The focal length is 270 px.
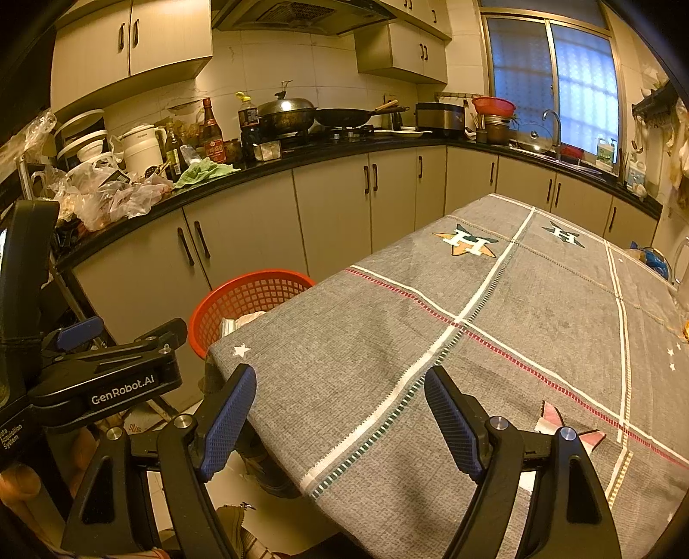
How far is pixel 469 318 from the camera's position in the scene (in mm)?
234

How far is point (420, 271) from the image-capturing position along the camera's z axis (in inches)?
11.56

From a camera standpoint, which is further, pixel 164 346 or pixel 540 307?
pixel 540 307

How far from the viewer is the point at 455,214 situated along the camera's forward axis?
17.20 inches

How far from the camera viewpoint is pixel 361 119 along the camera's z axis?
111.6 centimetres

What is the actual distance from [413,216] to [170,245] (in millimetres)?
1222

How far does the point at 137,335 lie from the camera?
25.74 inches

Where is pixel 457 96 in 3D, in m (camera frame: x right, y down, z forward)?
(0.900, -1.560, 1.448)

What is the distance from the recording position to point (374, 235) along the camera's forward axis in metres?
1.247

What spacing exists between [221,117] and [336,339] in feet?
4.137

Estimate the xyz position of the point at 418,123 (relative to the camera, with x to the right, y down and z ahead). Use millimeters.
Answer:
(499, -1126, 1378)

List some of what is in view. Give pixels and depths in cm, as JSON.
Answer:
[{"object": "desk", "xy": [495, 344], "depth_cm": 20.5}]

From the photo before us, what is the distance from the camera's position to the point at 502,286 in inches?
10.56

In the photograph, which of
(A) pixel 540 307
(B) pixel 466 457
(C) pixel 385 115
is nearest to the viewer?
(B) pixel 466 457

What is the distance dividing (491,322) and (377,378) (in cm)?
13.0

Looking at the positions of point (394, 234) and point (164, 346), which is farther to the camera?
point (394, 234)

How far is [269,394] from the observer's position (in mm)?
183

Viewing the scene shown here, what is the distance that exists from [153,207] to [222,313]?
0.421 meters
